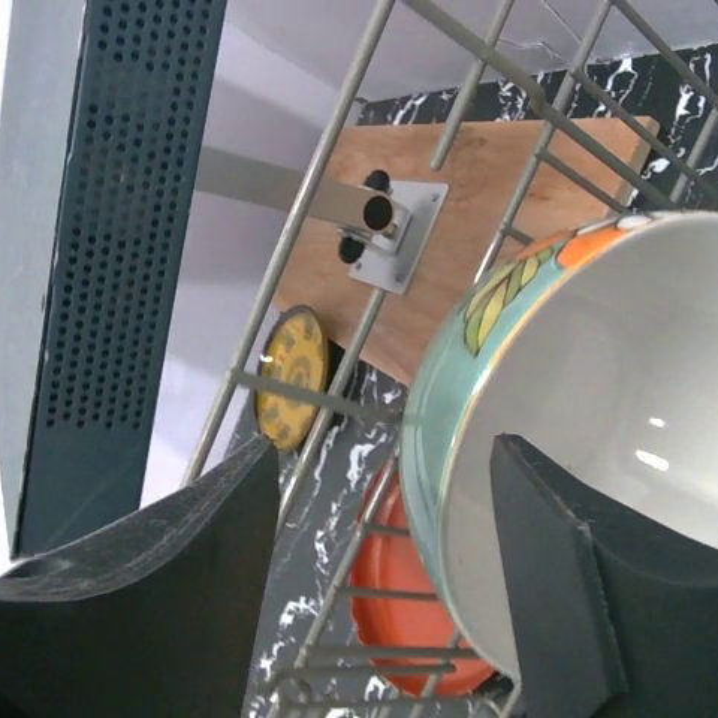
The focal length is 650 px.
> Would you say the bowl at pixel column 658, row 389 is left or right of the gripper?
right
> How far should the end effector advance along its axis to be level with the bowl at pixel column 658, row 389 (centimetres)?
approximately 6.3 cm
